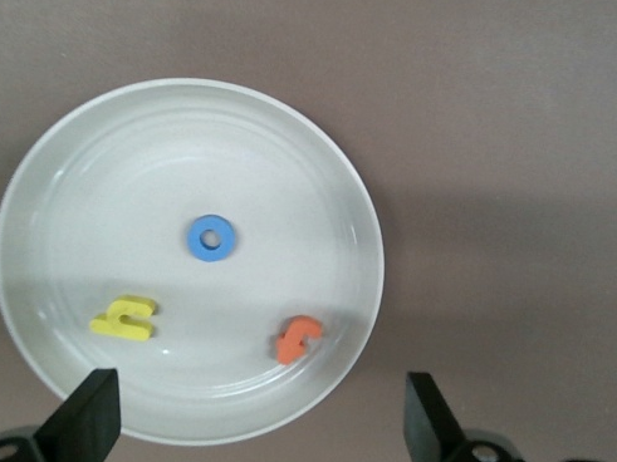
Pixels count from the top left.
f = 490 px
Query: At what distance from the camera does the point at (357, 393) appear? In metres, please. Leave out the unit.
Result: 0.301
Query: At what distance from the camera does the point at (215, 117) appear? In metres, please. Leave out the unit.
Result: 0.244
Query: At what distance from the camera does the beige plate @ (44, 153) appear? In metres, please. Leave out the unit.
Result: 0.231
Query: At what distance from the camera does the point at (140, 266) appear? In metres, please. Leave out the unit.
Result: 0.268
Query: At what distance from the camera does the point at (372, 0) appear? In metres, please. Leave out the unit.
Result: 0.246
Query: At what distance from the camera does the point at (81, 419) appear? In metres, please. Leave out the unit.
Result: 0.124
